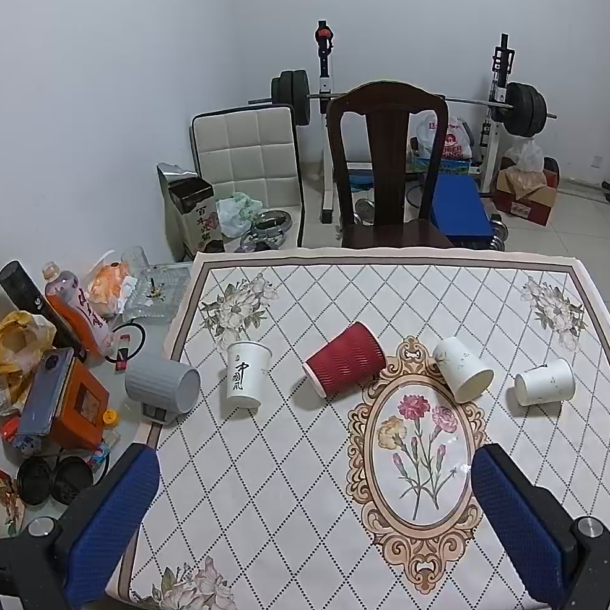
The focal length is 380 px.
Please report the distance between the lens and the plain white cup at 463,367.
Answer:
I'd say 52.7 centimetres.
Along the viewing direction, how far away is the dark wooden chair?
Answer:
121.8 centimetres.
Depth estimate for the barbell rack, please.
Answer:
I'd say 152.3 centimetres.
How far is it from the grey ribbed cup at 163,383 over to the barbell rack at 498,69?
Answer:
About 220.0 centimetres.
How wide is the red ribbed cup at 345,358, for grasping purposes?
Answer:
About 11.3 centimetres across.
